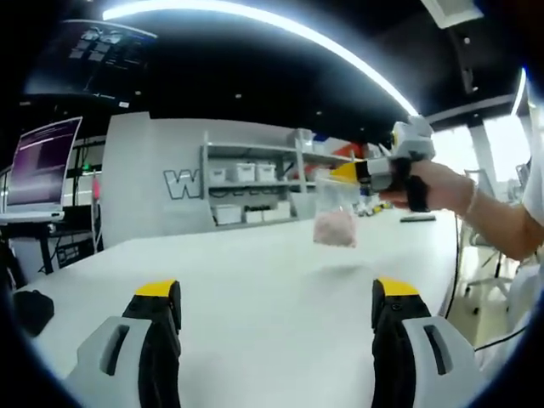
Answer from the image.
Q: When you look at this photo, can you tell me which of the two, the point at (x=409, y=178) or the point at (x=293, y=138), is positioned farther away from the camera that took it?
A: The point at (x=293, y=138), I'd say.
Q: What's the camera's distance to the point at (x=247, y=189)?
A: The depth is 3.02m.
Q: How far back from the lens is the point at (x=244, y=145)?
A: The point at (x=244, y=145) sits about 2.44m away.
